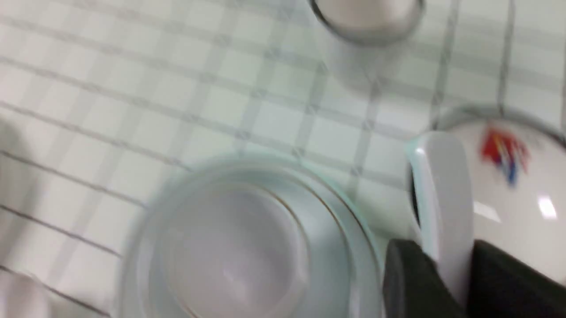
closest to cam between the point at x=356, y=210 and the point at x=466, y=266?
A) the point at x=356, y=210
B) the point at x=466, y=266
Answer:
B
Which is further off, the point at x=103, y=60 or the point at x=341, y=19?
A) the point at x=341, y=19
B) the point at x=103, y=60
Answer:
B
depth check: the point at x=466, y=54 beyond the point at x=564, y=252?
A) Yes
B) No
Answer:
A
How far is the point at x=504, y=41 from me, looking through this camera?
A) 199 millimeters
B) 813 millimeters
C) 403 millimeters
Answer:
C
